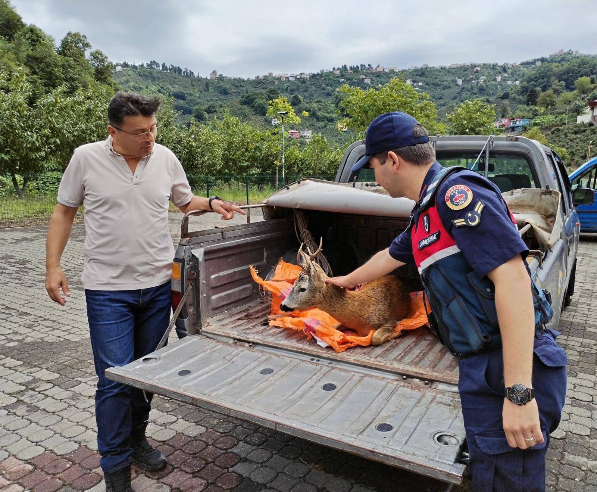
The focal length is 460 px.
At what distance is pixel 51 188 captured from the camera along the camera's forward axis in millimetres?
16062

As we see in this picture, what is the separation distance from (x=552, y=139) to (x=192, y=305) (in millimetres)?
67988

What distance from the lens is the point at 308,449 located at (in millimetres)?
3371

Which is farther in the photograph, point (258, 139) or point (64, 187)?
point (258, 139)

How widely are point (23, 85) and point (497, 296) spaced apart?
66.6 ft

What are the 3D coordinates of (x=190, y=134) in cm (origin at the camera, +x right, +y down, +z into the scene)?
(-633, -655, 2700)

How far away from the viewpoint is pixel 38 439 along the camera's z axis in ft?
11.4

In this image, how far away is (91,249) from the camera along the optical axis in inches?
108

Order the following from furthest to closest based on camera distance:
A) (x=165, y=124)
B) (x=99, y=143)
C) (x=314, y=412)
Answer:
(x=165, y=124) > (x=99, y=143) > (x=314, y=412)

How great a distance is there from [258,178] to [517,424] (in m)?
22.9

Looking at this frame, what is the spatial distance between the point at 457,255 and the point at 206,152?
26.5 metres

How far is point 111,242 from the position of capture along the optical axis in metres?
2.74

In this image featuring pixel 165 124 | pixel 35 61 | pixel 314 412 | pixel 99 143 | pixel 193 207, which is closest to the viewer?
pixel 314 412

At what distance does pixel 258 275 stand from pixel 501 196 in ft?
9.02

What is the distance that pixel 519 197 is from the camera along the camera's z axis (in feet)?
12.8

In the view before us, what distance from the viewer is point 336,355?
3.06m

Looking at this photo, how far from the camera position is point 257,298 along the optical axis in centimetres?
418

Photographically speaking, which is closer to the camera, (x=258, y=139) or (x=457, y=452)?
(x=457, y=452)

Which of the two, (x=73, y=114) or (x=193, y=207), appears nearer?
(x=193, y=207)

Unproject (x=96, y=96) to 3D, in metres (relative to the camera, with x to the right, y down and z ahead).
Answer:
(-9.62, -7.12, 21.91)

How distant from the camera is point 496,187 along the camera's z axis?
1724mm

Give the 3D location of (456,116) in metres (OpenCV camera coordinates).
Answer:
(9.59, -7.84, 27.95)

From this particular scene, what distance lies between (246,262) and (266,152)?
29969 millimetres
